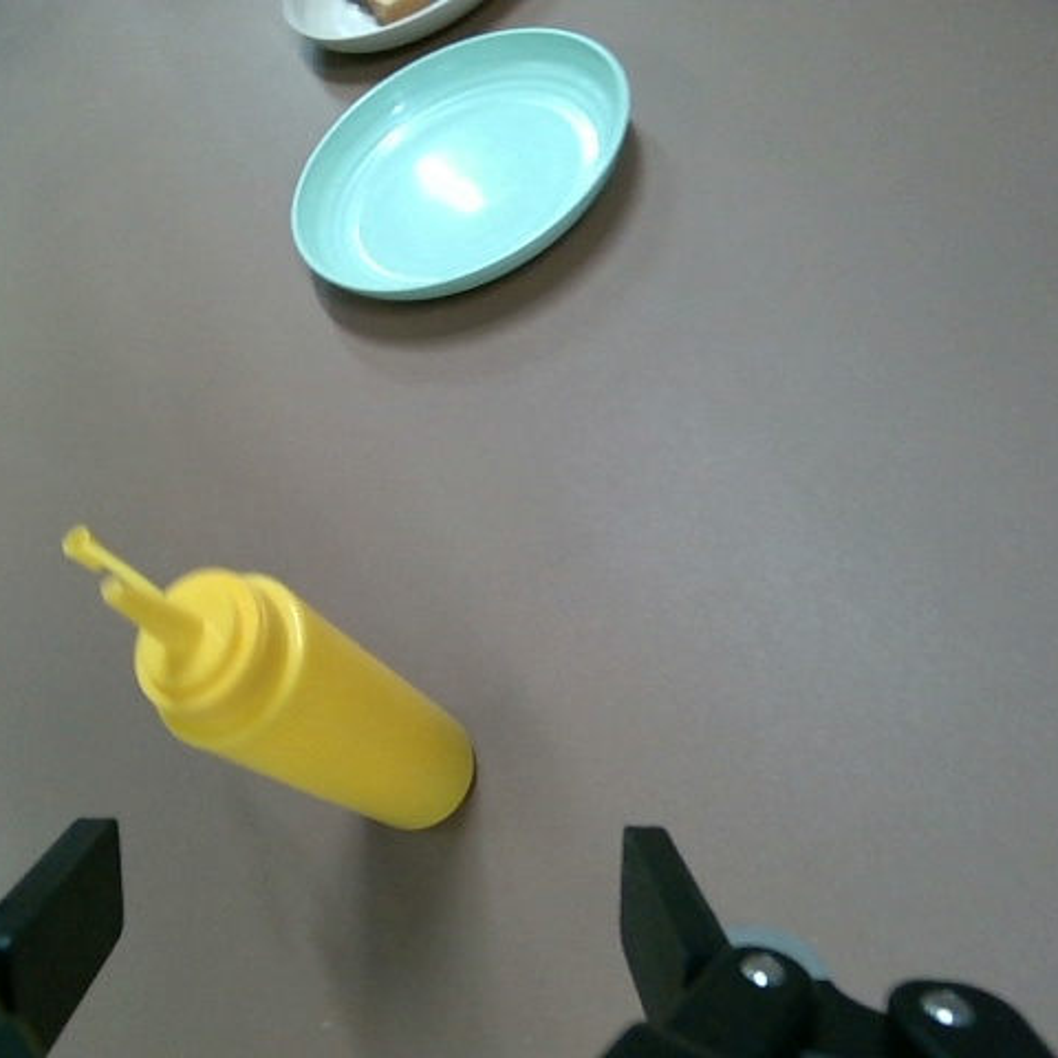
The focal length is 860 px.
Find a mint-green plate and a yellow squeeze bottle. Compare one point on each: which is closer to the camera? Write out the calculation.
Mint-green plate: pixel (461, 166), depth ~ 48.9 cm
Yellow squeeze bottle: pixel (250, 677), depth ~ 20.6 cm
Depths: 20.6 < 48.9
Closer to the camera: yellow squeeze bottle
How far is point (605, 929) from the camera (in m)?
0.285
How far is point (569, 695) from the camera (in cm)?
32.7
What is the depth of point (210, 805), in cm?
36.7
